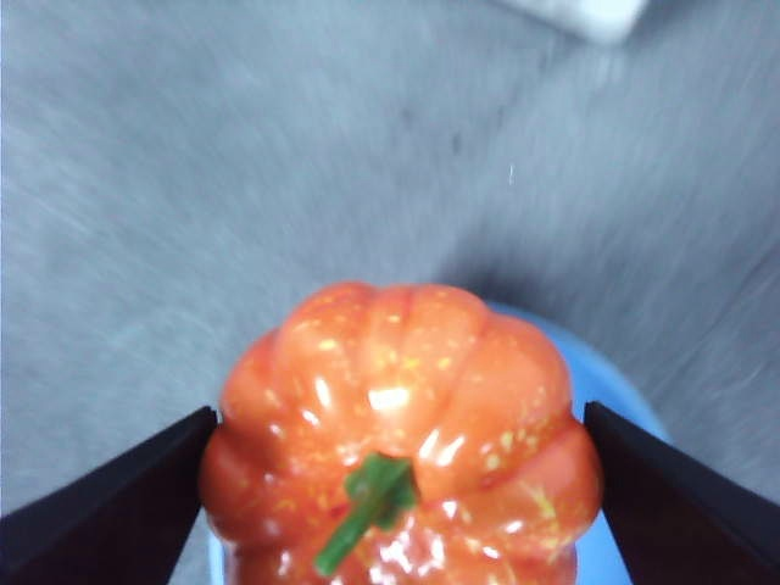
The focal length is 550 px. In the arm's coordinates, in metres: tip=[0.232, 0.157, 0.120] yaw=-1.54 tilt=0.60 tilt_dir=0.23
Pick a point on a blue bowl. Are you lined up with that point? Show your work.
Blue bowl: at (597, 380)
Where the gripper would land, going straight down: (404, 422)
Gap right in the picture ≈ 0.054 m
Gap up in the picture ≈ 0.012 m
Picture right, in the arm's axes = (cos(yaw), sin(yaw)) = (cos(-1.54), sin(-1.54)) = (0.031, -1.000)
Picture up, in the arm's axes = (-sin(yaw), cos(yaw)) = (1.000, 0.031)
Move = gap right × picture right + gap up × picture up = 0.054 × (0.031, -1.000) + 0.012 × (1.000, 0.031) = (0.014, -0.054) m
Goal = tip + move = (0.232, 0.157) + (0.014, -0.054) = (0.246, 0.103) m
Distance to move = √(0.014² + (-0.054)²) = 0.056 m
Lined up (within 0.02 m)? 0.056 ≥ 0.02, so no
